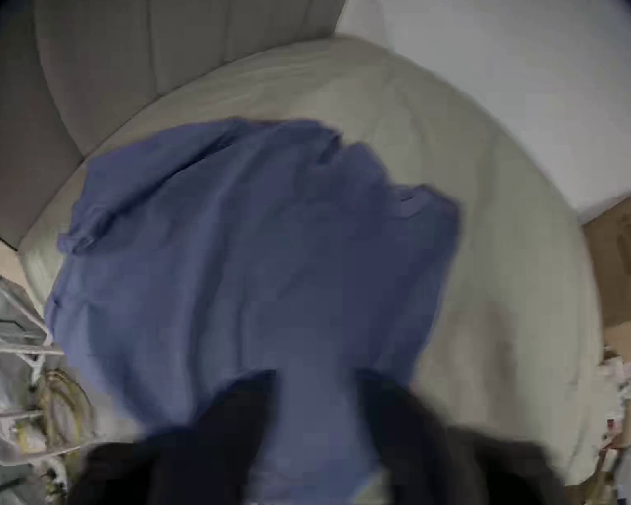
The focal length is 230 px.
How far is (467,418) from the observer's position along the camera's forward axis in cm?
17.5

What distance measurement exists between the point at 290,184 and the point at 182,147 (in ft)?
0.42

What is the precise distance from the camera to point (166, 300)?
0.16 meters

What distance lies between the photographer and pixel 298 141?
0.26 meters

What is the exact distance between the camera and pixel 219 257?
183 mm

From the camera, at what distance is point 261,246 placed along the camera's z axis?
0.20m

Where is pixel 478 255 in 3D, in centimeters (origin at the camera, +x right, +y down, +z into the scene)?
(21.9, -0.1, 26.5)

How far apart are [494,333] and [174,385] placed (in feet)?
1.13

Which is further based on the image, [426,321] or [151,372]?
[426,321]

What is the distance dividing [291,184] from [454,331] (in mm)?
233

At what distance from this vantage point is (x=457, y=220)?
0.902ft

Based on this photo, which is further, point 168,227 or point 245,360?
point 168,227

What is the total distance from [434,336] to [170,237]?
0.27 metres

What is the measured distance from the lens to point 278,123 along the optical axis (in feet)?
0.87

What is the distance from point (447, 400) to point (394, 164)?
291mm

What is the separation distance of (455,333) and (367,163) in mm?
223

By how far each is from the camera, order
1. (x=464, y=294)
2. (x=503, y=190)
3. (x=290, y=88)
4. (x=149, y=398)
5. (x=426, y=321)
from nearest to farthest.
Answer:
1. (x=149, y=398)
2. (x=426, y=321)
3. (x=464, y=294)
4. (x=290, y=88)
5. (x=503, y=190)

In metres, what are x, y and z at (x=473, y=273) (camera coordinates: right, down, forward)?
(0.200, 0.022, 0.251)

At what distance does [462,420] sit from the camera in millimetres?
173

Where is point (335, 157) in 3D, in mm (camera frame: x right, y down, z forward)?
(23, -115, 265)

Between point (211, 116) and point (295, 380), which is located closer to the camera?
point (295, 380)

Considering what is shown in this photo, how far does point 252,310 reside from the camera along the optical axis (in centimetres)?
17.5

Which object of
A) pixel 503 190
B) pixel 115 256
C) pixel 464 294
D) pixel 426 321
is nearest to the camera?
pixel 115 256
